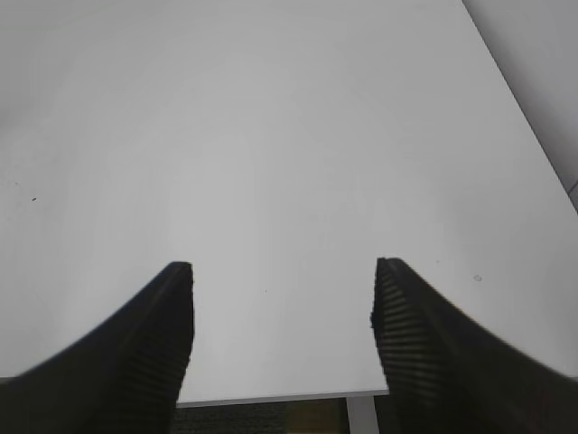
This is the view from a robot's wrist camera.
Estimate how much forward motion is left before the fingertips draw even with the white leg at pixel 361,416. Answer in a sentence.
Along where the gripper points, the separation between its tips and the white leg at pixel 361,416 is 7.1 inches.
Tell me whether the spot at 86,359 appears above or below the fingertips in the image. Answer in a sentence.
The spot at 86,359 appears below the fingertips in the image.
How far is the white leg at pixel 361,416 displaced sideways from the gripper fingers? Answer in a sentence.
For the fingers to line up with the white leg at pixel 361,416, the hand should shift 2.7 inches to the right.
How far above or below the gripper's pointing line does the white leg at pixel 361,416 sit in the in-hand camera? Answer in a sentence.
Measured in the wrist cam image, the white leg at pixel 361,416's vertical distance from the end effector's aim line is 10.5 inches down.
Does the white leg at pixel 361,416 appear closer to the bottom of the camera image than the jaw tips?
Yes.
